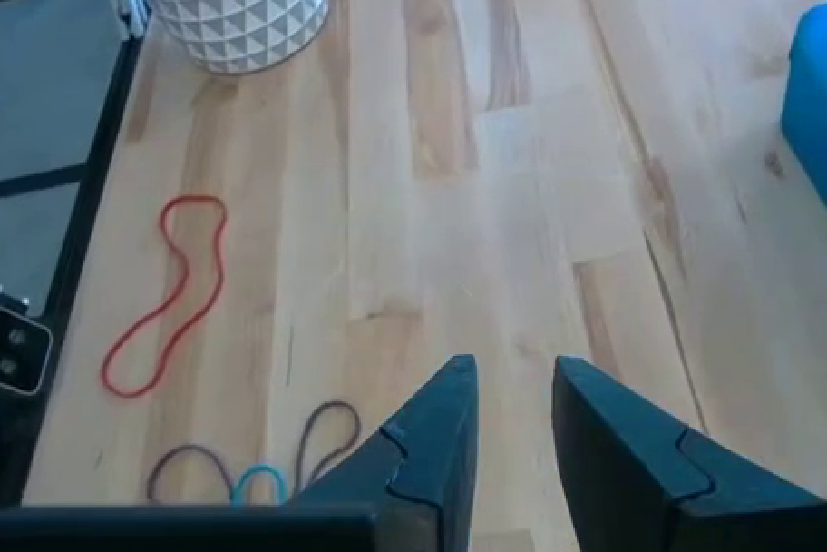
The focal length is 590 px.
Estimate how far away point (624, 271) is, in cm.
32.7
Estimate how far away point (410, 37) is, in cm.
45.3
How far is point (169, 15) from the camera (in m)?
0.420
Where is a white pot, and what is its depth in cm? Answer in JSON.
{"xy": [240, 9], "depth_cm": 41.7}
